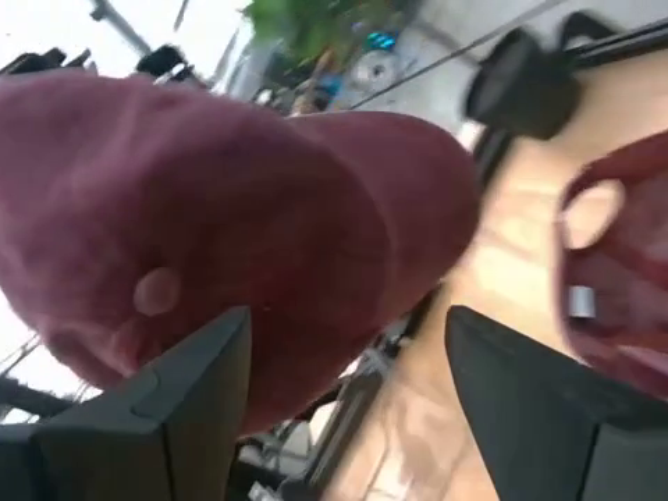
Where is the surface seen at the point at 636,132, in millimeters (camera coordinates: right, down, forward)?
(309, -120, 471)

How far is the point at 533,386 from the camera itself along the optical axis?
0.074m

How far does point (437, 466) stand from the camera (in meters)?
0.527

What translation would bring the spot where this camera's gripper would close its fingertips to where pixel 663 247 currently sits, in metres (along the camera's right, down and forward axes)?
(0.241, -0.021, 0.238)

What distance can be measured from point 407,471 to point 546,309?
0.277m

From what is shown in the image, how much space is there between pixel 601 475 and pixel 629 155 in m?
0.404

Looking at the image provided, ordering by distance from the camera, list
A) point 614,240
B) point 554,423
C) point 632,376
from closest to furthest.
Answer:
point 554,423 → point 632,376 → point 614,240

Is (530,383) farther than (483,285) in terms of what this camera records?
No

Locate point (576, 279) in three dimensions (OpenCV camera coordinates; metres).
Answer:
(0.193, 0.023, 0.367)

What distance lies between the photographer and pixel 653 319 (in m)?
0.323

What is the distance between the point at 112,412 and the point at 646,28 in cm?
63.8

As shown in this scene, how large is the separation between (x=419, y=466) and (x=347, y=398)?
0.208 meters

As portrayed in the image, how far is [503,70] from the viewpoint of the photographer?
576 mm

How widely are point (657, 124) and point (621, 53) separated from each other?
144 millimetres

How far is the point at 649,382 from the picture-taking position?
0.298 metres

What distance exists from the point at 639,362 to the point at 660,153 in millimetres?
179

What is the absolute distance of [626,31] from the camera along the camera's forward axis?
0.536m

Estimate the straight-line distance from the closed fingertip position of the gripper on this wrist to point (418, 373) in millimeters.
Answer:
594

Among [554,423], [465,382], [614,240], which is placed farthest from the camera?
[614,240]

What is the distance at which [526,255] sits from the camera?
55.3 centimetres

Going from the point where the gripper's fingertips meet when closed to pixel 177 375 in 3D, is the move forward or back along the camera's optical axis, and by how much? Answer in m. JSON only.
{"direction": "back", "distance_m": 0.042}

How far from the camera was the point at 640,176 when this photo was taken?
0.393 meters

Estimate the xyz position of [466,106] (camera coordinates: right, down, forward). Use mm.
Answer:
(184, -200, 634)

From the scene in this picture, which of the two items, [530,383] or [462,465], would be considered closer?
[530,383]

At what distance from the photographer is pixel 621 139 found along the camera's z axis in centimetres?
48.9

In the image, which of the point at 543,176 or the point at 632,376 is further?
the point at 543,176

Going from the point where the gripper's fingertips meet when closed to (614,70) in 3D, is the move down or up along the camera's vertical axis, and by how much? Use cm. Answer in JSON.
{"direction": "up", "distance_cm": 23.6}
